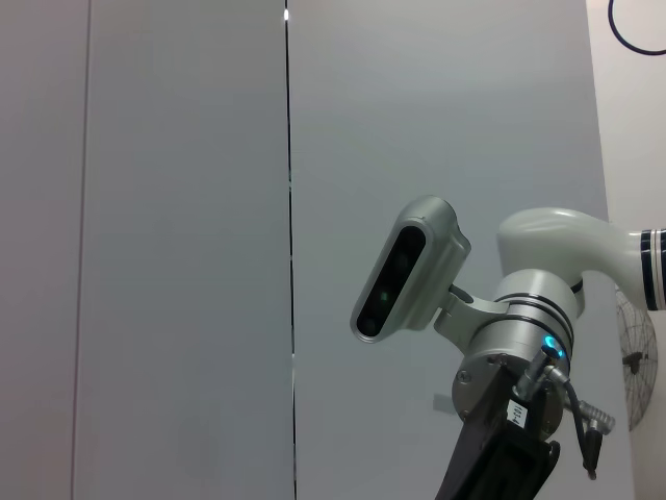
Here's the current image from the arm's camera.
Along the camera's viewing axis, the point at (170, 407) is 65.9 centimetres out.
The Euclidean distance from the point at (594, 318) to the point at (170, 407) measures 48.7 centimetres.
The image puts the point at (349, 350) at a depth of 83.7 centimetres.
From the point at (349, 350) to the point at (151, 295) it is 29.3 centimetres.
